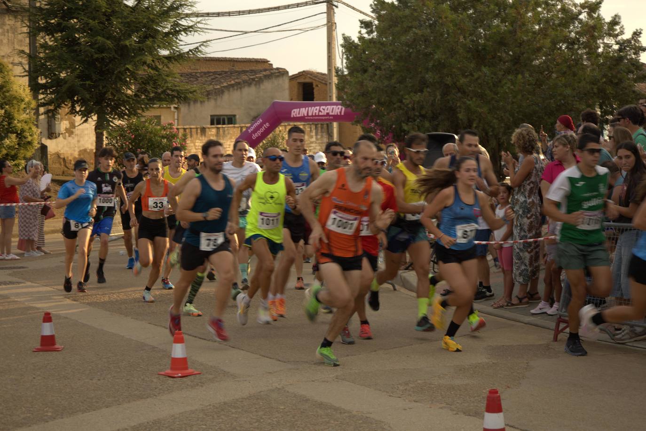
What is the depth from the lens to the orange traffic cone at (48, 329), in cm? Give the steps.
Edges: (49, 311), (37, 351)
Physical size across the line of sight ≈ 40.1 cm
Size in the image = √((49 − 37)² + (351 − 311)²) = 42 px
Focal length ≈ 850 px
Depth = focal length × physical size ÷ size in the image = 850 × 40.1 ÷ 42 = 811.5 cm
